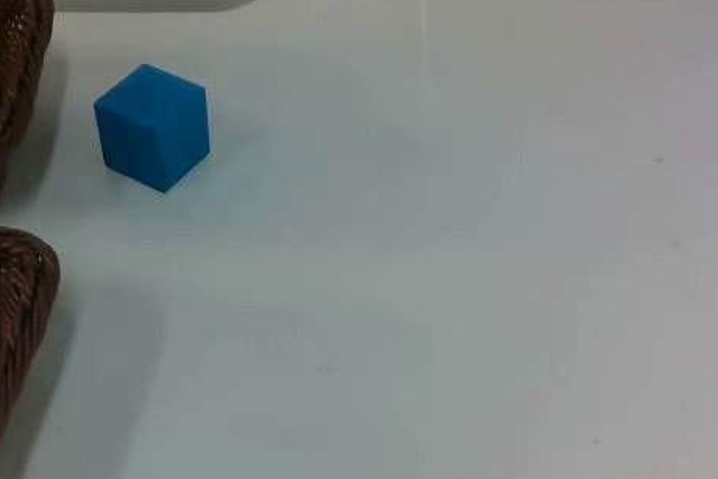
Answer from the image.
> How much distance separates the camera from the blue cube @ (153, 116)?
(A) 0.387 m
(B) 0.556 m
B
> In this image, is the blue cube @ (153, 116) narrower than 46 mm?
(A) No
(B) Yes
A
